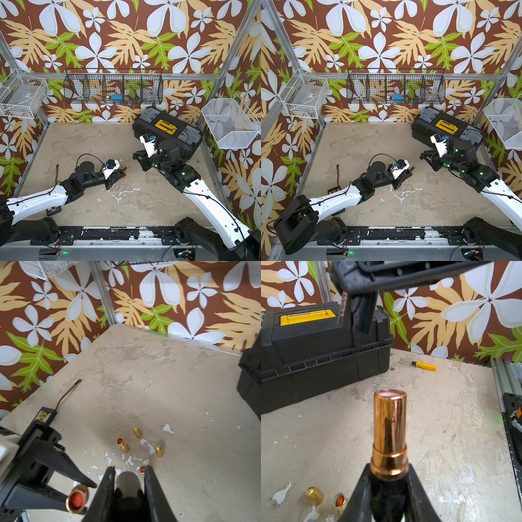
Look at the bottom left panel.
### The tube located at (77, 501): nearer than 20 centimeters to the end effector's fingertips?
Yes

